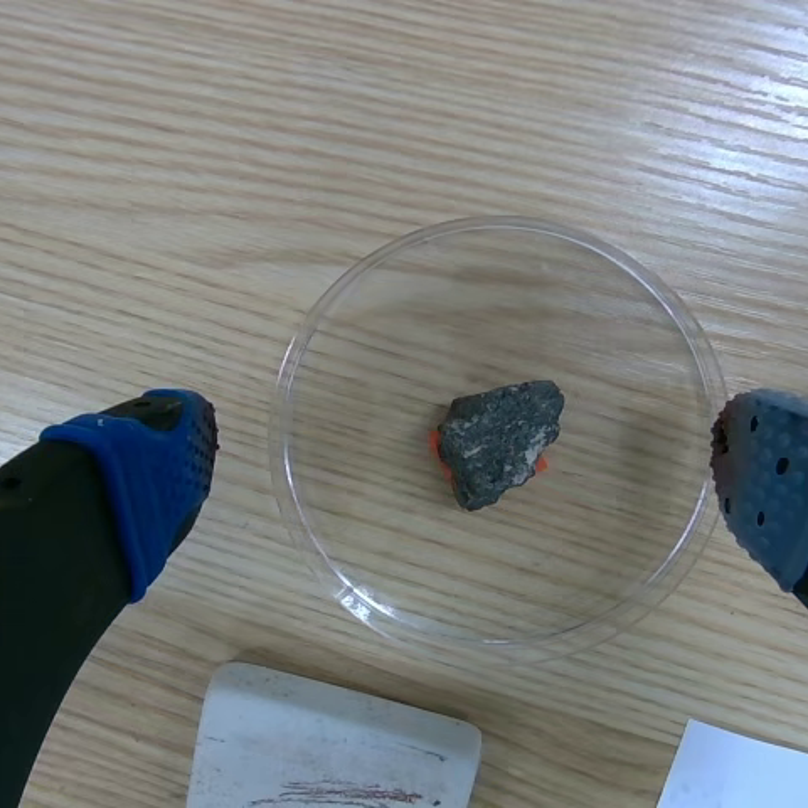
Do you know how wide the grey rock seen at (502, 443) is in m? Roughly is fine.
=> 0.03 m
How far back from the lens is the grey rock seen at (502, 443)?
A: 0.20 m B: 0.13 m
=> B: 0.13 m
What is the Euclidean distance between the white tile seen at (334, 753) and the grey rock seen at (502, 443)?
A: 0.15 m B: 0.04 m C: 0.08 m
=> C: 0.08 m
